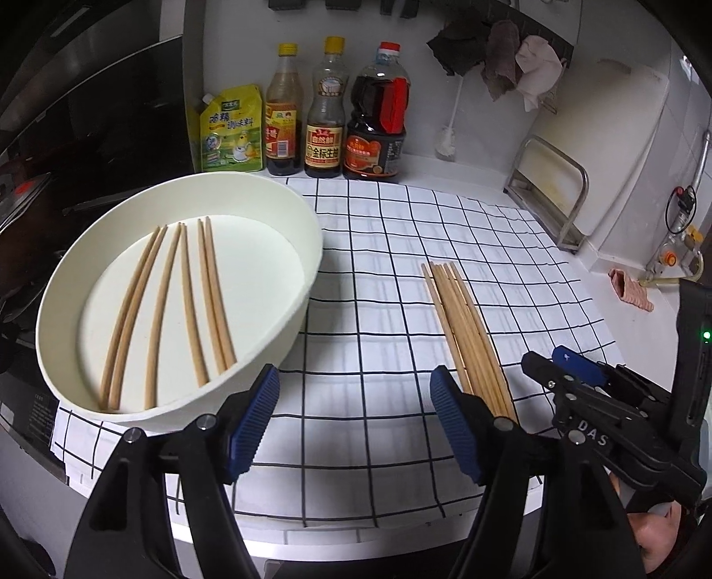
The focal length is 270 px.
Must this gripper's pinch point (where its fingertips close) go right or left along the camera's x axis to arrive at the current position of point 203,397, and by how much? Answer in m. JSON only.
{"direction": "left", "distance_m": 0.076}

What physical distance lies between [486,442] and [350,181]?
398 millimetres

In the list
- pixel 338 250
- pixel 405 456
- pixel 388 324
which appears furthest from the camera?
pixel 338 250

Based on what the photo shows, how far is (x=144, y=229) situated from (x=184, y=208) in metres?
0.06

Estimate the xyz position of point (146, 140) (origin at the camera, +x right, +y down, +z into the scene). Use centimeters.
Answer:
(-38.3, -29.1, 32.4)

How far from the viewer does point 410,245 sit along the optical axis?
33.9 cm

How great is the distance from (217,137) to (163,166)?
0.12 m

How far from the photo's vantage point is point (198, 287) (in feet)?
0.74

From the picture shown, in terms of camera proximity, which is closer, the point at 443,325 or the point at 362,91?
the point at 443,325

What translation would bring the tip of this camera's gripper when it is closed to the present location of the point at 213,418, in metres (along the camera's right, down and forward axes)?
(-0.046, 0.004, -0.056)

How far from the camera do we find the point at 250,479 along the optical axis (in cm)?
14.5

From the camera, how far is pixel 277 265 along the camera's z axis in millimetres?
255

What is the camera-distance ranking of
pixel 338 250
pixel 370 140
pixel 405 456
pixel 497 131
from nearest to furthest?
1. pixel 405 456
2. pixel 338 250
3. pixel 370 140
4. pixel 497 131

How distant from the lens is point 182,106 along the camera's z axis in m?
0.30

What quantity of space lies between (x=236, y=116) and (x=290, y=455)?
20.71 inches

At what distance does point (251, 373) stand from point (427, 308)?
19.0cm

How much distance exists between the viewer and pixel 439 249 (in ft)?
1.12

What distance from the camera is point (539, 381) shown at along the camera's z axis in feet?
0.50

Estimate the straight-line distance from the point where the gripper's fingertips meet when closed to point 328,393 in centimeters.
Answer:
8.4

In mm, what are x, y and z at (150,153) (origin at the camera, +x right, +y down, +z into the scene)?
(-382, -272, 345)

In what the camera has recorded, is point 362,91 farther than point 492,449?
Yes

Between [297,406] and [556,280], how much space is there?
38.5 centimetres

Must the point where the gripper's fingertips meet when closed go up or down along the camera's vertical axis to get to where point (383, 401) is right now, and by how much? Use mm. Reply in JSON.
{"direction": "down", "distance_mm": 46}

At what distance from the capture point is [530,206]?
18.08 inches

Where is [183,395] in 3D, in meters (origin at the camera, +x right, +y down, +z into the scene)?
(-0.124, 0.069, 0.160)

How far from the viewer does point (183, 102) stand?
0.29m

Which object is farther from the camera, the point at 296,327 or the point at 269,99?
the point at 269,99
